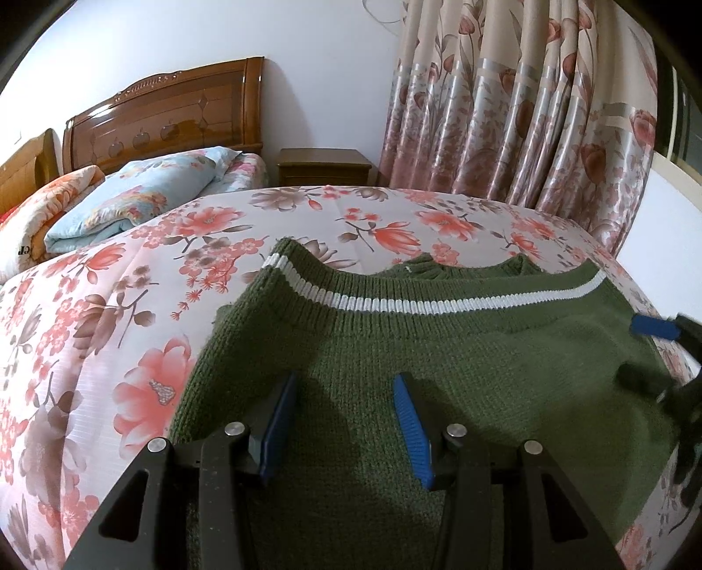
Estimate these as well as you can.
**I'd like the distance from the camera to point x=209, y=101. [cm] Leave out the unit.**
100.0

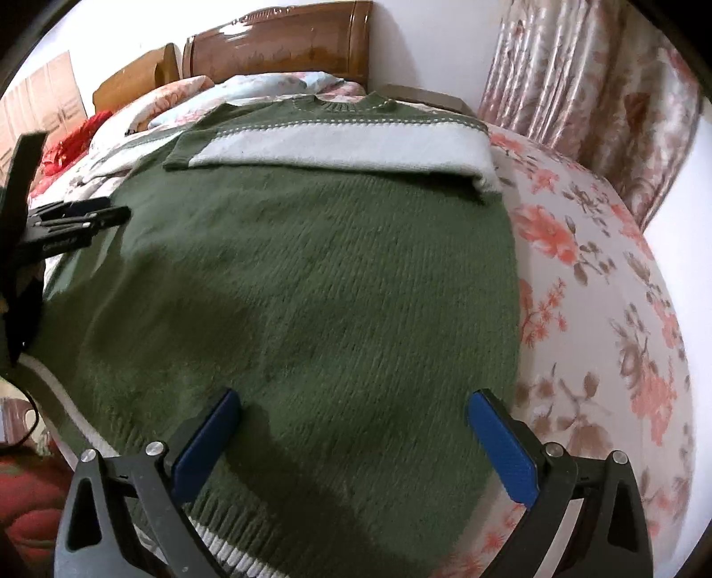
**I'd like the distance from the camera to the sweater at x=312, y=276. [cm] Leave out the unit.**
15.0

